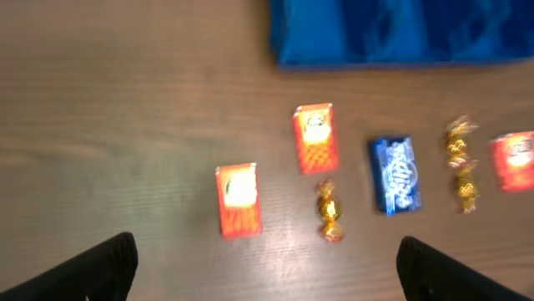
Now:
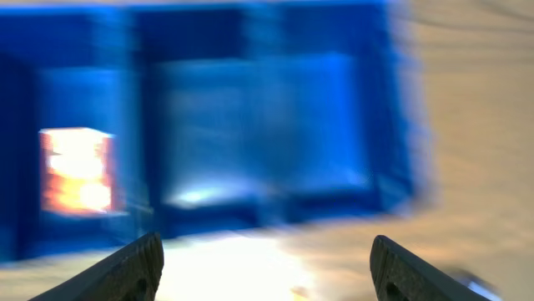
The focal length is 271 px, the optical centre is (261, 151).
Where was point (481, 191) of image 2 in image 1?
out of view
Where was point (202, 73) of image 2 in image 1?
out of view
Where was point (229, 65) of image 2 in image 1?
out of view
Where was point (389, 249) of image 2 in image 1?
on the gripper
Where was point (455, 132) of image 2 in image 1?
out of view
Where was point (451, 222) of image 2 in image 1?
out of view
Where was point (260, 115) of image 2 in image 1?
out of view
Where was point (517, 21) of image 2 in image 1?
out of view
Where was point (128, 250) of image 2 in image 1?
on the gripper
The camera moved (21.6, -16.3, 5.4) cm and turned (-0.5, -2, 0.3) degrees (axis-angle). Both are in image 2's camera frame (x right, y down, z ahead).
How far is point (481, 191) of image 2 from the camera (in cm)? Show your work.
Match in image 1: out of view, so can't triangulate
Depth ~ 28.9 cm
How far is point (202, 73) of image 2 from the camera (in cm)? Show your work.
Match in image 1: out of view, so can't triangulate
Depth ~ 26.2 cm
